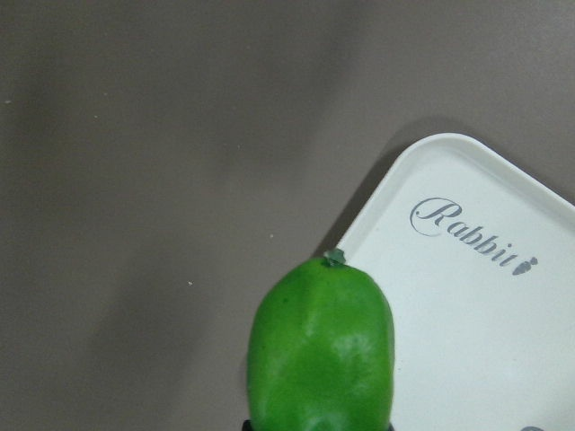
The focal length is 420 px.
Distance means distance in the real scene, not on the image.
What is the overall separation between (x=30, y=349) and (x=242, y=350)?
14.6cm

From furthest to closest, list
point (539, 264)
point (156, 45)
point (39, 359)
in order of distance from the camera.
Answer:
1. point (39, 359)
2. point (539, 264)
3. point (156, 45)

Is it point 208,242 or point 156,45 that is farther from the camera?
point 208,242

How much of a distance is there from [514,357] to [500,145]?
0.474ft

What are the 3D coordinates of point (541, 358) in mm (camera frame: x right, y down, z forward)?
(172, 96, 282)

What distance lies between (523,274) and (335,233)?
0.408 feet

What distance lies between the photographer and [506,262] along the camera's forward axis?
0.877 feet

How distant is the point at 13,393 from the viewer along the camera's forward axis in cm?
29.4

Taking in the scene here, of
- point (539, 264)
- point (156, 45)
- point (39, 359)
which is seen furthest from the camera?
point (39, 359)

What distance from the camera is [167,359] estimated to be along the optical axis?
28.7 centimetres

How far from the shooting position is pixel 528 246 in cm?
26.5

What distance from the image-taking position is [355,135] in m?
0.251

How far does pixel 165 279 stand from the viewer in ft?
0.897

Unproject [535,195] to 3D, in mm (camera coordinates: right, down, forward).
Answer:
(149, -14, 251)

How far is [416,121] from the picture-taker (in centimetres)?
24.9

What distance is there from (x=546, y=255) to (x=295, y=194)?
0.165 meters

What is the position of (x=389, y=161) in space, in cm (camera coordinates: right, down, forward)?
(6.2, -3.5, 25.4)

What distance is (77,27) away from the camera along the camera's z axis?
23.9 centimetres

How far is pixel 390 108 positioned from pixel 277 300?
0.158 metres

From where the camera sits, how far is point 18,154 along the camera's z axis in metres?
0.256

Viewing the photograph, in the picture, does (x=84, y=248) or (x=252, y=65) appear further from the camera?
(x=84, y=248)

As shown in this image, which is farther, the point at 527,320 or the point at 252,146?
the point at 527,320

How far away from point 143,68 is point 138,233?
3.93 inches
